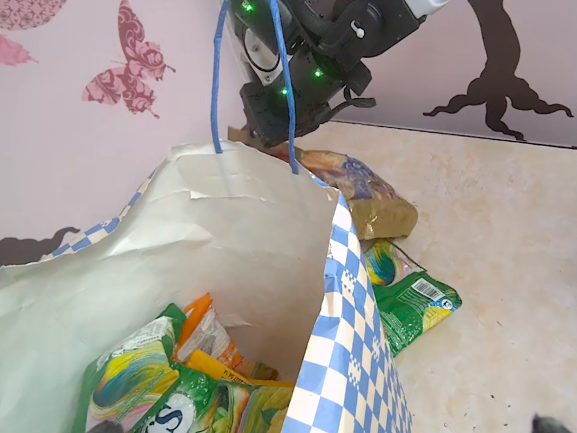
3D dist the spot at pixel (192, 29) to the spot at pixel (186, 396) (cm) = 70.0
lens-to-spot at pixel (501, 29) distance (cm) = 64.3
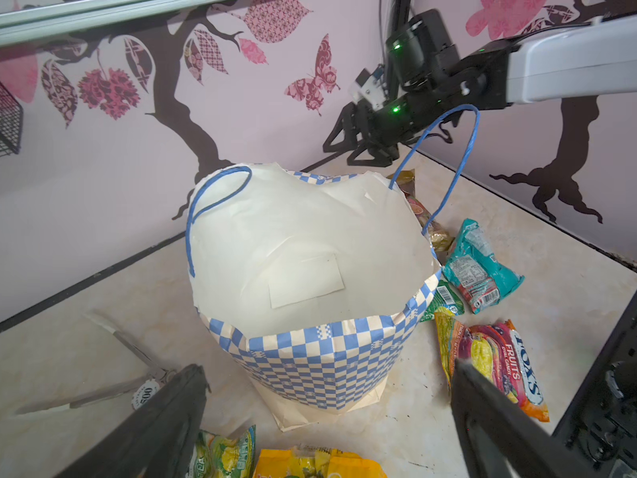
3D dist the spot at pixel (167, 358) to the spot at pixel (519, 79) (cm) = 62.6
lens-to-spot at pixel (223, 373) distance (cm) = 46.2
